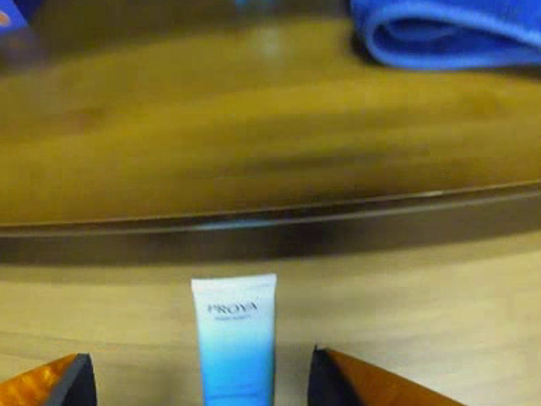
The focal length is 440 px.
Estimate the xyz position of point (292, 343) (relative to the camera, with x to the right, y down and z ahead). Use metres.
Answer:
(0.014, 0.087, 0.231)

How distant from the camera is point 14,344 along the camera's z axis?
24.1 cm

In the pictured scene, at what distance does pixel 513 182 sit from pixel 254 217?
0.317 feet

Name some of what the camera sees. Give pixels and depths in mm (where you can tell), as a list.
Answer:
- open drawer (476, 317): 224 mm
- wooden table (192, 127): 181 mm
- blue-and-white tube (234, 368)

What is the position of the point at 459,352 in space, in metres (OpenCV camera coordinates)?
(0.106, 0.093, 0.215)

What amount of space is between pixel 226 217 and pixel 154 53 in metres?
0.124

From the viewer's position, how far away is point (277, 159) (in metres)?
0.166

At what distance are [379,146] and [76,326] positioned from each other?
213mm

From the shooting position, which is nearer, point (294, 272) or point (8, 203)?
point (8, 203)

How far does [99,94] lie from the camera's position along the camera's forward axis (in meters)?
0.204

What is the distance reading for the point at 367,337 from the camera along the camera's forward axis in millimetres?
228

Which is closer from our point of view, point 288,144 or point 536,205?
point 288,144

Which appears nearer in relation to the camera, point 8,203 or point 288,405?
point 8,203

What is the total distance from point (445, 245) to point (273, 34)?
167mm

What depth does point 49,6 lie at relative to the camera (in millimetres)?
281

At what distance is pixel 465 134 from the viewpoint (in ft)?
0.528

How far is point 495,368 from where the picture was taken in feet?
0.673

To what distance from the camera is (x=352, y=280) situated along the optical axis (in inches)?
9.70
